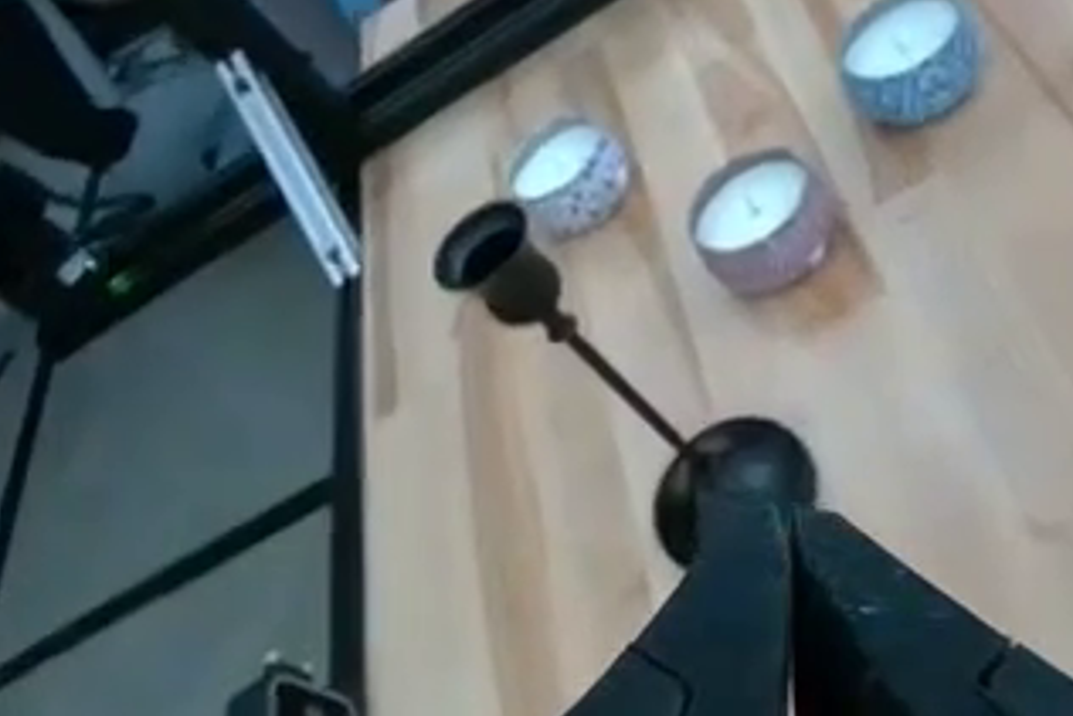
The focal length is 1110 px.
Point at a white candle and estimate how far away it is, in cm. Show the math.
Pixel: (915, 28)
Opposite edges: (849, 73), (954, 3)
Size in pixels = √((954 - 849)² + (73 - 3)²) = 126 px
Real size ≈ 5.4 cm
Distance from the camera = focal length · real size / size in pixels = 1110 · 5.4 / 126 = 47.6 cm
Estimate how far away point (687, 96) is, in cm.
60.3
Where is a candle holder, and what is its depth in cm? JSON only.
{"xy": [748, 456], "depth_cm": 42.8}
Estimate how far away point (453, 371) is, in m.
0.575
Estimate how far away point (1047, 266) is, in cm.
42.8
